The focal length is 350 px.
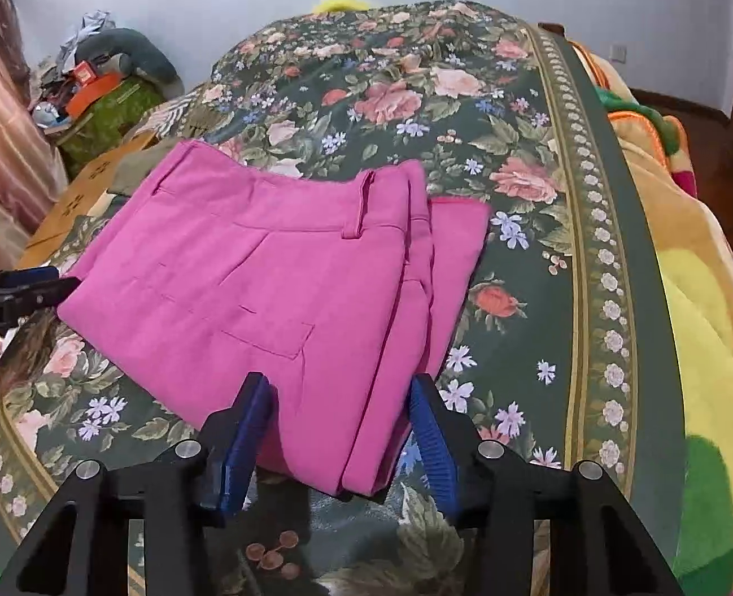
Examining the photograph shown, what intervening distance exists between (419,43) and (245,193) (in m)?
0.42

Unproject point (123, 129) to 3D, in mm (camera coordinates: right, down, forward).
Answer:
(-1072, -767, 1151)

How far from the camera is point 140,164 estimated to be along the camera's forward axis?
1.620 ft

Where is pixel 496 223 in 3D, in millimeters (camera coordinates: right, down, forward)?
(74, -41, 185)

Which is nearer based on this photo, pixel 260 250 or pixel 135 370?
pixel 135 370

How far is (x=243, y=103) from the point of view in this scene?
34.5cm

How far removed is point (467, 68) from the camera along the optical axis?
312 mm

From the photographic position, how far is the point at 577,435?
114 millimetres

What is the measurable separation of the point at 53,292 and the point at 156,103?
1747 mm

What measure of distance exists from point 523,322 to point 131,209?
0.25 m

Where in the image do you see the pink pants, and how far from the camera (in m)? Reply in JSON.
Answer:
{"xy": [262, 285], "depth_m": 0.154}

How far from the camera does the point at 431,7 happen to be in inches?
18.92

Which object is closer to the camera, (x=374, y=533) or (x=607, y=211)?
(x=374, y=533)

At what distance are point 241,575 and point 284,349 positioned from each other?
86 mm

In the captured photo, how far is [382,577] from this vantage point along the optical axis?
0.08 metres

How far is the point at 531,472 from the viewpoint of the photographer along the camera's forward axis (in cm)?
7.0

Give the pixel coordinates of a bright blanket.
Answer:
[696, 320]

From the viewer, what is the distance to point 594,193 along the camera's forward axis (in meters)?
0.19

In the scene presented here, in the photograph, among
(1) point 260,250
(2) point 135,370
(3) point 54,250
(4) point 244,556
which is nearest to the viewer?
(4) point 244,556
